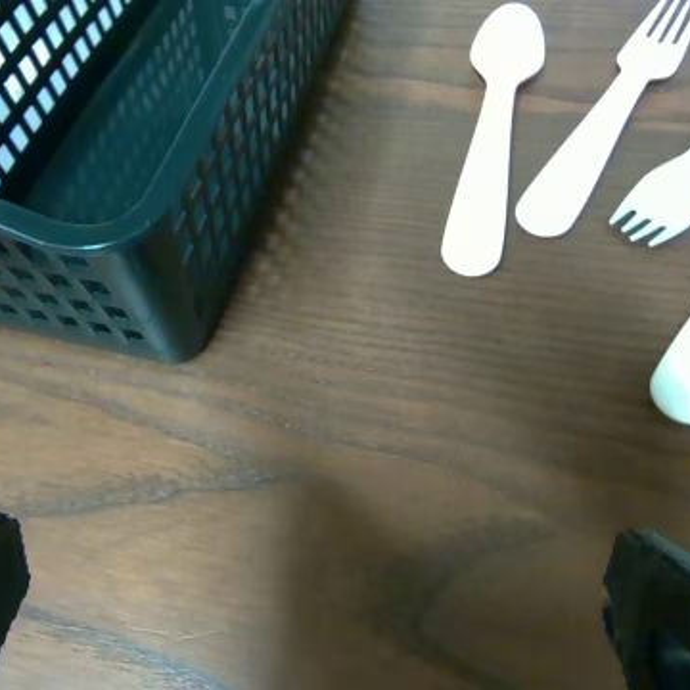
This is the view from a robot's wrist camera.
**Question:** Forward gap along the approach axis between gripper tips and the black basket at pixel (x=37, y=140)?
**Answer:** Approximately 21 centimeters.

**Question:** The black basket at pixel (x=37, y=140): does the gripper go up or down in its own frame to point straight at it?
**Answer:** Up.

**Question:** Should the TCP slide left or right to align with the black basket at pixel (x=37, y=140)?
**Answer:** Left.

